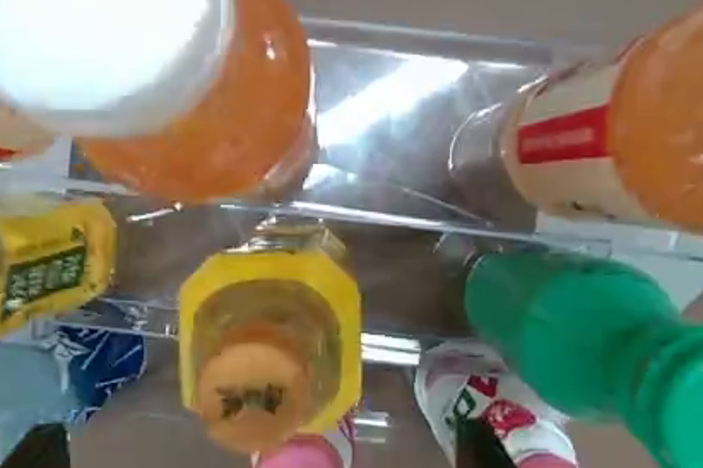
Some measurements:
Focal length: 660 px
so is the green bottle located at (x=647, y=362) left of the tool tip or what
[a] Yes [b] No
[b] No
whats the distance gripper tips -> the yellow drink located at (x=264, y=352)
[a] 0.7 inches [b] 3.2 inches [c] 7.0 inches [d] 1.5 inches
[a] 0.7 inches
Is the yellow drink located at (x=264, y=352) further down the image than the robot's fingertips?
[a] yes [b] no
[b] no
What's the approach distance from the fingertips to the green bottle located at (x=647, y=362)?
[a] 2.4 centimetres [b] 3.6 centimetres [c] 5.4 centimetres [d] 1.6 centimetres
[b] 3.6 centimetres
